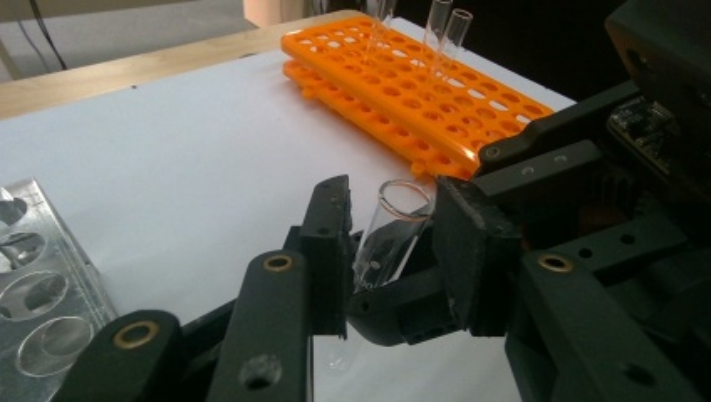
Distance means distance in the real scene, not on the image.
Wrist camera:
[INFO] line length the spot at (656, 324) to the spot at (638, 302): 2.2 cm
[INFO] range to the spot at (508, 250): 7.1 cm
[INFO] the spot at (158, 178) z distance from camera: 26.8 cm
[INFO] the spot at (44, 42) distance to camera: 117.1 cm
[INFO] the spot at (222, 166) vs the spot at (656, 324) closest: the spot at (656, 324)
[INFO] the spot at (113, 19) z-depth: 191.0 cm
